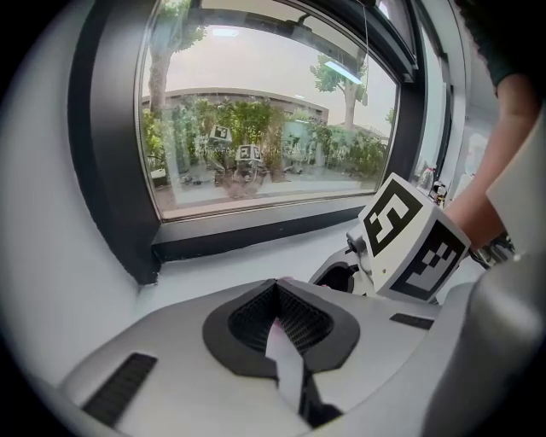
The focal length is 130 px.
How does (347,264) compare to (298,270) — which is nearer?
(347,264)

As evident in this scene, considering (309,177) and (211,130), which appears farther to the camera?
(309,177)

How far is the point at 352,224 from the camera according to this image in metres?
0.39

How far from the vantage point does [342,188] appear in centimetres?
44.3

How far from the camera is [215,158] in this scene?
0.25m

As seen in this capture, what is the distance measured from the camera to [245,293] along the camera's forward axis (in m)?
0.08

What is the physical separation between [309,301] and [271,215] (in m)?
0.24

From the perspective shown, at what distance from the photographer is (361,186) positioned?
19.25 inches

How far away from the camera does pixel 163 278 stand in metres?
0.18

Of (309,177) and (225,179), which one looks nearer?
(225,179)

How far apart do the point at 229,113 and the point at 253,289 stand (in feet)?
0.98

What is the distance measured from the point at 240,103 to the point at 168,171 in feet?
0.67

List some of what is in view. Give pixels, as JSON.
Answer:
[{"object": "glass", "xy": [265, 119]}, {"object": "building", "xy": [255, 95]}]

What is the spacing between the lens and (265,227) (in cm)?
27.0

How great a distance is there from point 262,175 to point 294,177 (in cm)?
9.5

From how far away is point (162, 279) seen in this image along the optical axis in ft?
0.59

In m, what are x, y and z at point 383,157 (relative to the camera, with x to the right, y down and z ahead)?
(0.506, -0.282, 0.457)

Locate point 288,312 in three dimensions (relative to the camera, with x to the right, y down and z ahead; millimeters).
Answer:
(11, 71, 84)
